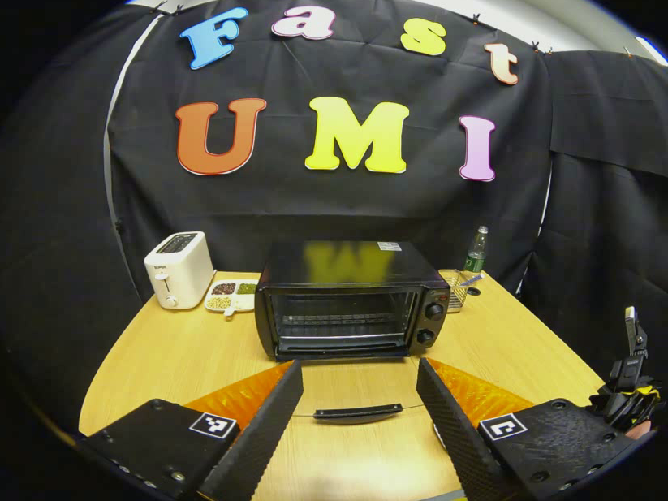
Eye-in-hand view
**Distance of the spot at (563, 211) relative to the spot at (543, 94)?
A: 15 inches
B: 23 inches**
B

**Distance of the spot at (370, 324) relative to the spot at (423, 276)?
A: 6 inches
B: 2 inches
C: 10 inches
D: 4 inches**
A

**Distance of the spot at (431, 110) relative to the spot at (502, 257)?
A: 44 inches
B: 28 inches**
B

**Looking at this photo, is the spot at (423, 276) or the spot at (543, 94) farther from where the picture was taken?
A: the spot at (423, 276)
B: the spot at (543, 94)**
B

